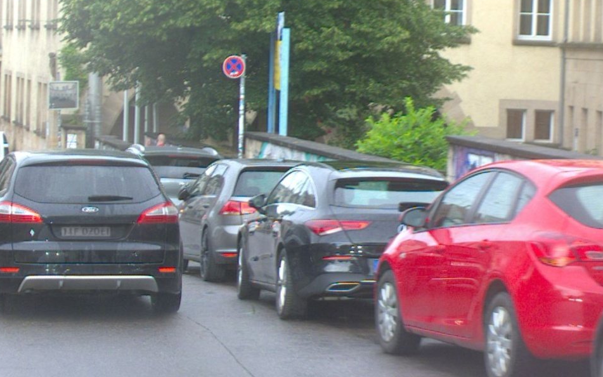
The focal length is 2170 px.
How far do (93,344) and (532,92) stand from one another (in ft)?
188

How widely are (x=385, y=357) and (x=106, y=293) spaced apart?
3.16 meters

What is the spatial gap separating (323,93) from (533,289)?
3344 cm

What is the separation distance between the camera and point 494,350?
14.3 m

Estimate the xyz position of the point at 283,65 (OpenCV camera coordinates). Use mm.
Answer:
(-397, -2711, 48283)

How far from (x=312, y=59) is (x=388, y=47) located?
1.79m

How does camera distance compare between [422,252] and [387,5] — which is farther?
[387,5]

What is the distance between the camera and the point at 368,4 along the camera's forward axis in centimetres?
4711

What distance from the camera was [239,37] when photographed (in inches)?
1788

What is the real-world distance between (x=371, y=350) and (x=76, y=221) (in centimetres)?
307

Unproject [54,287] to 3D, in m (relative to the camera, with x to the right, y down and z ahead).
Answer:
(-2.07, 0.82, 18.15)

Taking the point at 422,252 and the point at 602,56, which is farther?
the point at 602,56

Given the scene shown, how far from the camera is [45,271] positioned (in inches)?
714

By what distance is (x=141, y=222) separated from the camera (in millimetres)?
18346

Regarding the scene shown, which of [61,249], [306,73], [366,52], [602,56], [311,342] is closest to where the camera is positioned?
[311,342]

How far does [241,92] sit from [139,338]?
1179 inches

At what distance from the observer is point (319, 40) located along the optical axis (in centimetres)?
4595

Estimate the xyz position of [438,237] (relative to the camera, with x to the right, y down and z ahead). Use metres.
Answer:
(0.98, 0.35, 15.51)

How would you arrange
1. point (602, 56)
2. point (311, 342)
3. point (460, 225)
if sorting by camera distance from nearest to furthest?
point (460, 225), point (311, 342), point (602, 56)

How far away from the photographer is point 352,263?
18284 mm

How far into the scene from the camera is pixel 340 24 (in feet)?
154

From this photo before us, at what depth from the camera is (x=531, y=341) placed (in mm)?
13182
